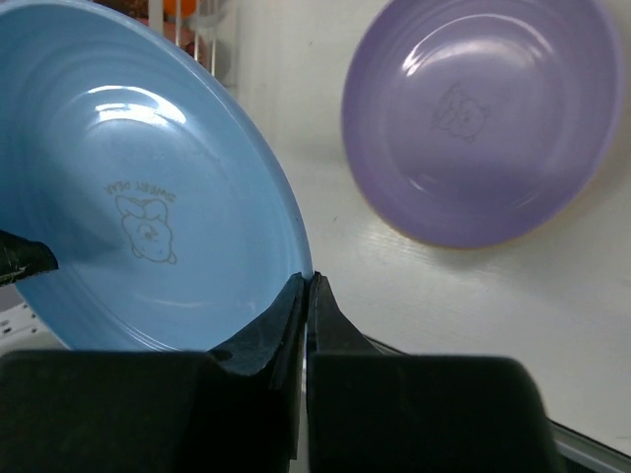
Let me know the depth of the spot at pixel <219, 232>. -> I'd say 17 cm.
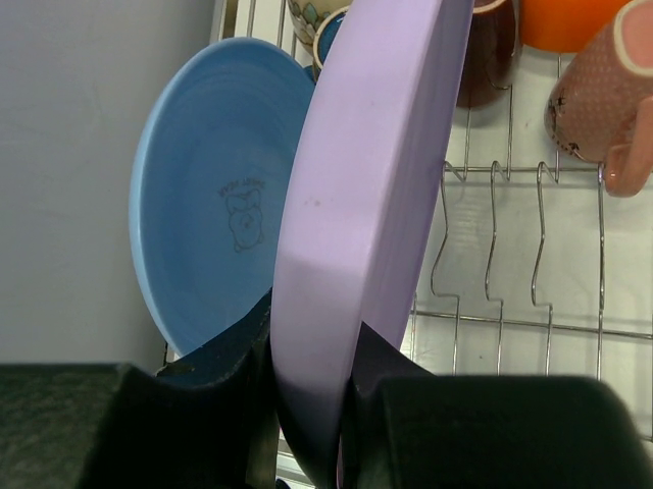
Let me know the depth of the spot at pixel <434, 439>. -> I'd say 3 cm.
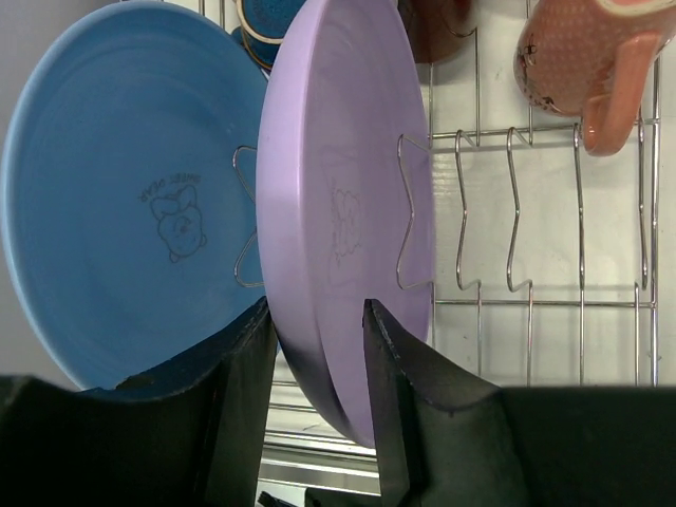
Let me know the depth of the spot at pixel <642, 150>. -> I'd say 26 cm.
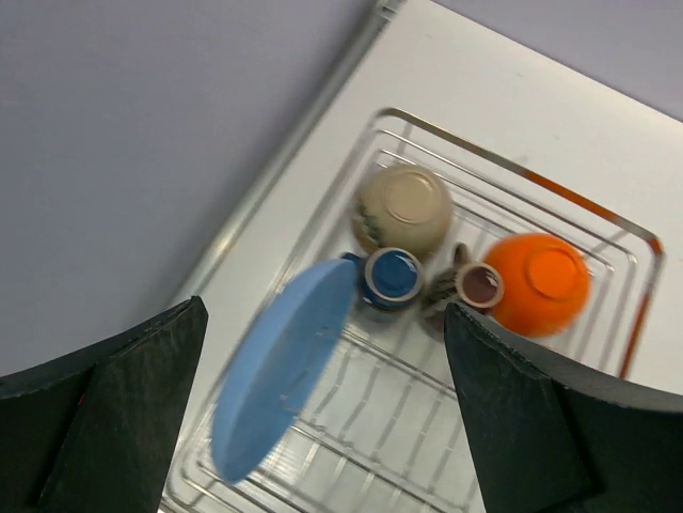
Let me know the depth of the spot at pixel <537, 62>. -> I'd say 58 cm.
